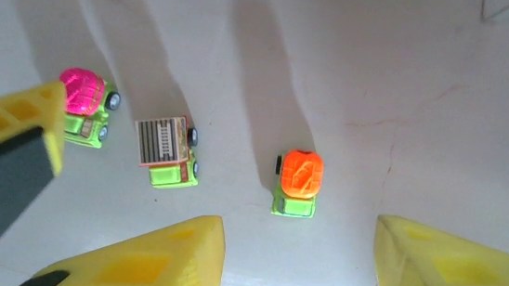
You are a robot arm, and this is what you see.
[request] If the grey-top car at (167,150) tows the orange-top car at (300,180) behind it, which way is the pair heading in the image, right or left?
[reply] Left
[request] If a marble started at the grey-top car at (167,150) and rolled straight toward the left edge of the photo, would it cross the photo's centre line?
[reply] No
